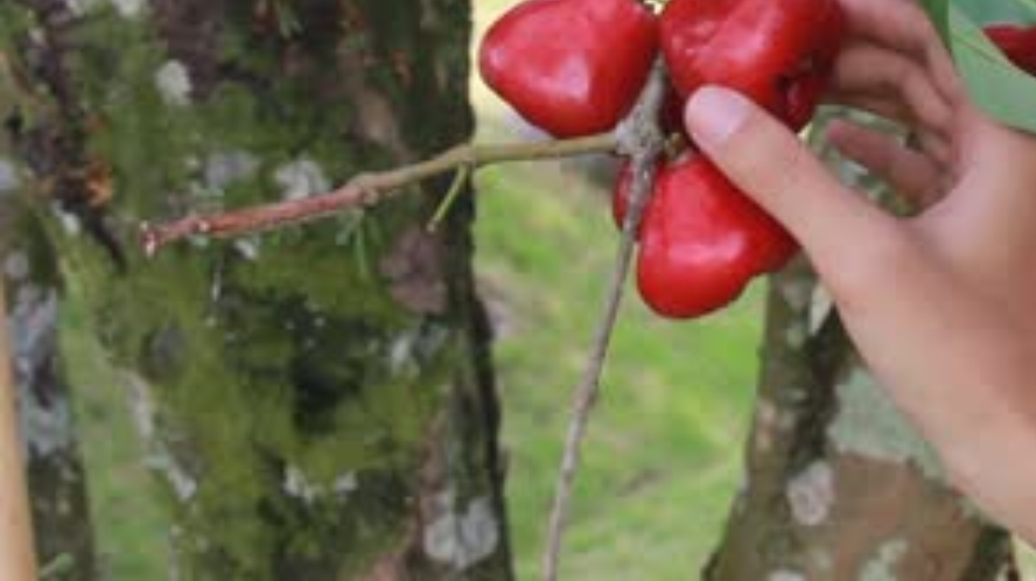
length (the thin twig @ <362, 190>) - 5.1 inches
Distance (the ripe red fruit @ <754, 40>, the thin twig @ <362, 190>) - 4.9 inches
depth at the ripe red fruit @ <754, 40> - 34.1 inches
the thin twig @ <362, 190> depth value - 32.1 inches
